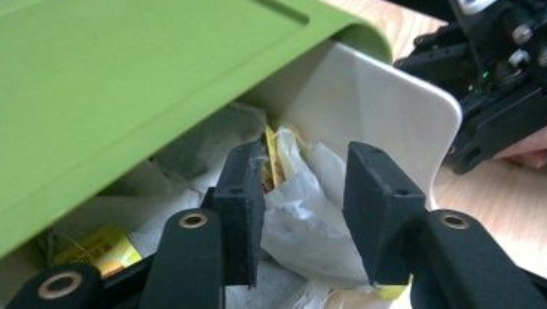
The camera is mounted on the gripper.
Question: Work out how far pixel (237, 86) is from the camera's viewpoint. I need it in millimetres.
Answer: 94 millimetres

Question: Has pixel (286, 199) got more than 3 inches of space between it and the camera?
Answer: Yep

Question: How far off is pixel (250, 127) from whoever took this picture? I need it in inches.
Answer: 6.4 inches

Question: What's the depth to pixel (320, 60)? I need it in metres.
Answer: 0.134 metres

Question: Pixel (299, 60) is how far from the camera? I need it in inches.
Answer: 5.6 inches

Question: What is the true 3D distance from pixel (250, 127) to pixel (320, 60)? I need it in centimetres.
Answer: 4.9 centimetres

